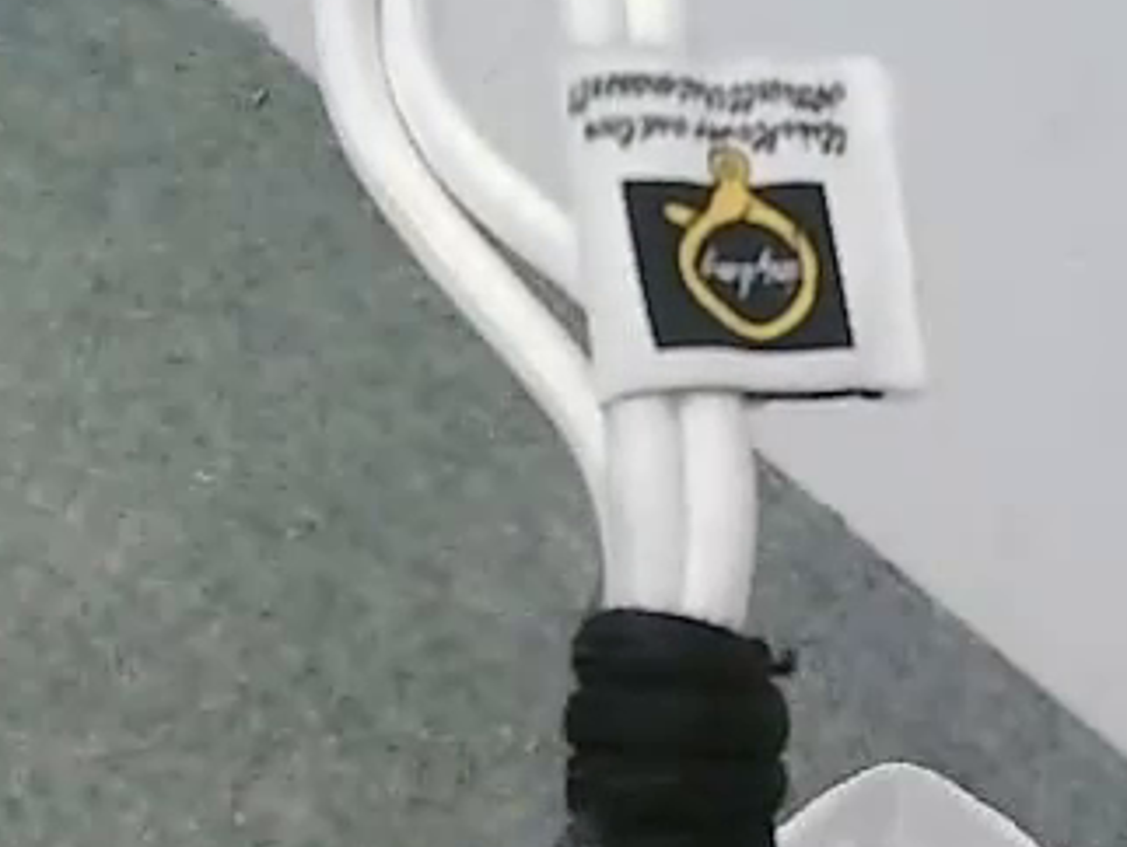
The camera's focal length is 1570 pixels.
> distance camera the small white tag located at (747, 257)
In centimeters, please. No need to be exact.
13
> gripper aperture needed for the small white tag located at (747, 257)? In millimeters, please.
26
